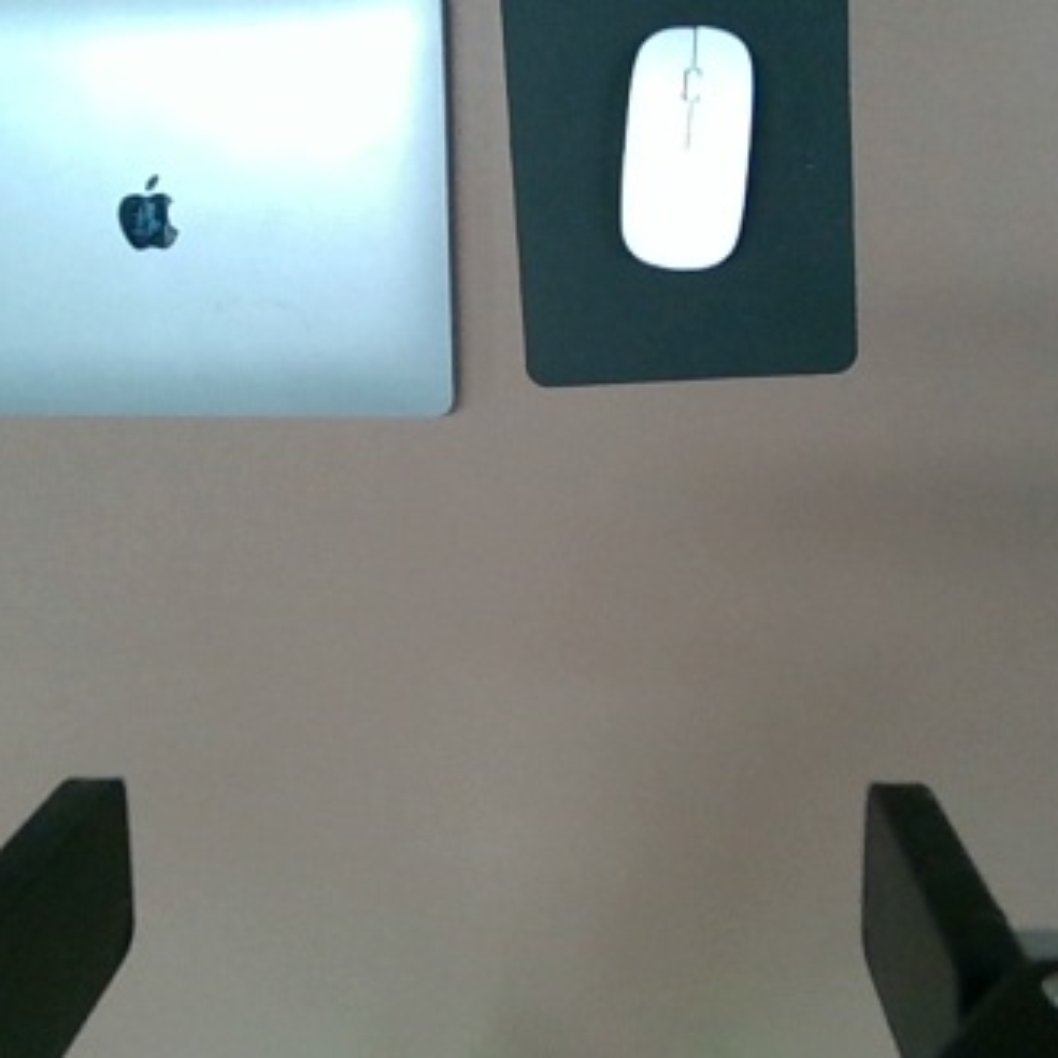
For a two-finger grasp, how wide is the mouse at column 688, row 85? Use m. 0.059
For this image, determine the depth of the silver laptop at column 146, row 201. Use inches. 24.4
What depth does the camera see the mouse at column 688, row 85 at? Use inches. 22.9
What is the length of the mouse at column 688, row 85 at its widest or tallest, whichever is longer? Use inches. 4.4
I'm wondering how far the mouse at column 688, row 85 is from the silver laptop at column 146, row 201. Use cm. 27.3
